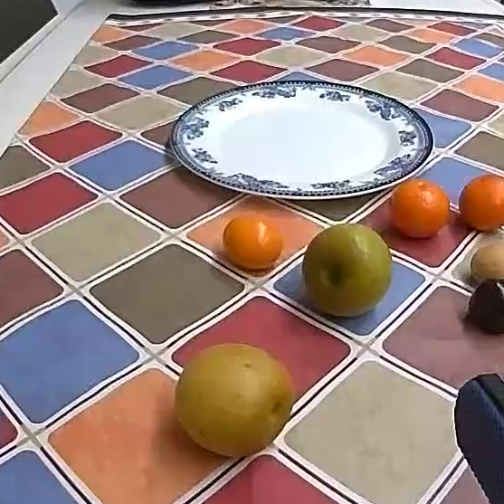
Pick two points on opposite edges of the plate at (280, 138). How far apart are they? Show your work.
Real size ≈ 21.7 cm
Edges: (173, 127), (431, 151)
Apparent size = sqrt((431 - 173)^2 + (151 - 127)^2) = 259 px
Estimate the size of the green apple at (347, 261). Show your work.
Real size ≈ 4.8 cm
Edges: (347, 223), (347, 317)
Apparent size = 317 - 223 = 94 px
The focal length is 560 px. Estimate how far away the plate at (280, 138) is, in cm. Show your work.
Distance from the camera = focal length * real size / apparent size = 560 * 21.7 / 259 = 46.9 cm
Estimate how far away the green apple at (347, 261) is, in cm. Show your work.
Distance from the camera = focal length * real size / apparent size = 560 * 4.8 / 94 = 28.6 cm
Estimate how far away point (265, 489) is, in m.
0.212
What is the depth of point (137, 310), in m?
0.308
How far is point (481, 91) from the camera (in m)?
0.559
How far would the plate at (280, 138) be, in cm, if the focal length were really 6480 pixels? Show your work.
Distance from the camera = focal length * real size / apparent size = 6480 * 21.7 / 259 = 542.9 cm
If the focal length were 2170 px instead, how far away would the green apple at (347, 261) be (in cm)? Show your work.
Distance from the camera = focal length * real size / apparent size = 2170 * 4.8 / 94 = 110.8 cm
